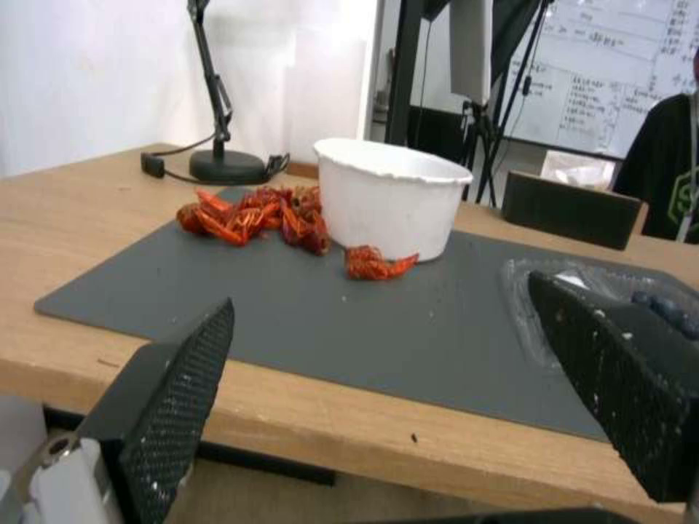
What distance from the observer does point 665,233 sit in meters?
1.615

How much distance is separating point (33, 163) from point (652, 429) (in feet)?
4.055

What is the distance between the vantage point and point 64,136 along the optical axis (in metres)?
0.892

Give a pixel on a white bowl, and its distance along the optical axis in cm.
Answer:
(391, 196), 41.9 cm

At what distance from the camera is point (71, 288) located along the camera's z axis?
12.43 inches

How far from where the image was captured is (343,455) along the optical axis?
0.228 meters

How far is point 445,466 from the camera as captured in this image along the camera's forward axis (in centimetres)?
22.1

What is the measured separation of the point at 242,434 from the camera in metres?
0.233

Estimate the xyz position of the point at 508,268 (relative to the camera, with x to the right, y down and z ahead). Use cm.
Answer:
(22.6, 0.2, 48.2)

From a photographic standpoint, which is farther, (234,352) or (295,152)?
(295,152)

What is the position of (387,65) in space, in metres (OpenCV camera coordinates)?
(0.308, -1.056, 2.475)

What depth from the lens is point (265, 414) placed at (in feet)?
0.762

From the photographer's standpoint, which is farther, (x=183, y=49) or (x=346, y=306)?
(x=183, y=49)

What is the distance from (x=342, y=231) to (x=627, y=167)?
1.871 meters

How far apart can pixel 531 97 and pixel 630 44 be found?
24.79 inches

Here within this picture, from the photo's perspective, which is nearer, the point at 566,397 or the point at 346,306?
the point at 566,397

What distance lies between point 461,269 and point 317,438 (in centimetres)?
31.7

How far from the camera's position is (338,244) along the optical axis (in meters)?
0.479
